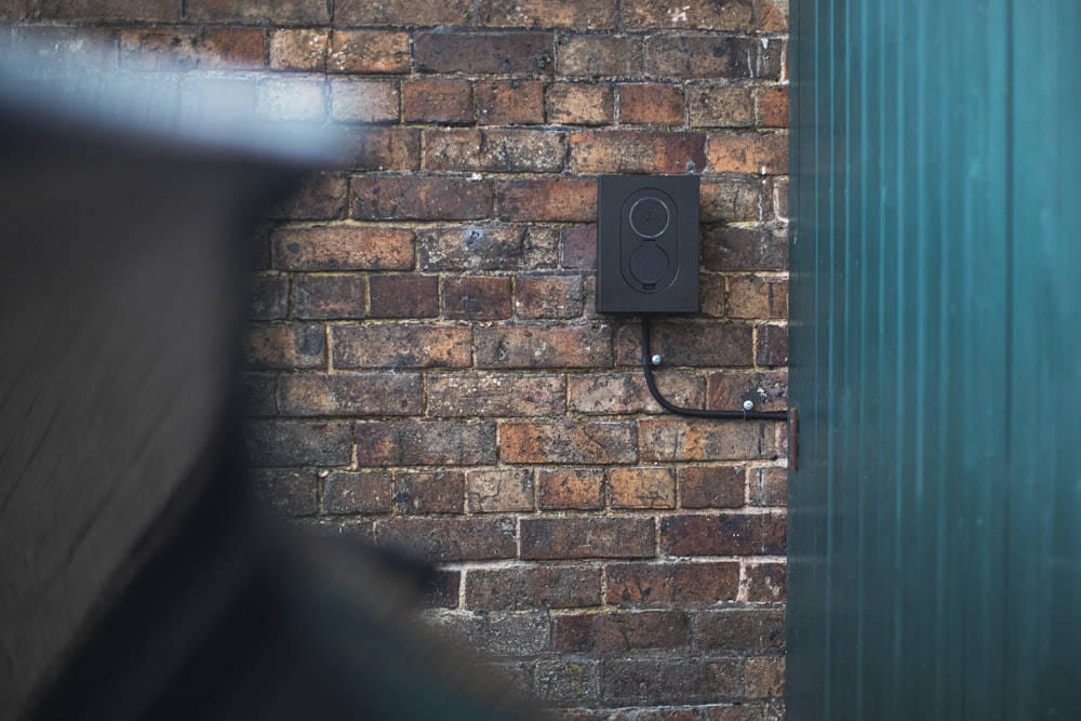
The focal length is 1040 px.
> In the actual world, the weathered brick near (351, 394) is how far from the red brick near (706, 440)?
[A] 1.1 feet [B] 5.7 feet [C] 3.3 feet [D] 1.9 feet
D
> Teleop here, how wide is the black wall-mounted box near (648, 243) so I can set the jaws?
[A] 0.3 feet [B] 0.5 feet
B
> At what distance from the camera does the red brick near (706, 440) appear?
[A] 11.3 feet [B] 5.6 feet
B
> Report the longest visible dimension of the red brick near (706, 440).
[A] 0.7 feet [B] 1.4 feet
A
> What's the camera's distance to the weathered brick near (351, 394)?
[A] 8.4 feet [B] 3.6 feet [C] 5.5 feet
C
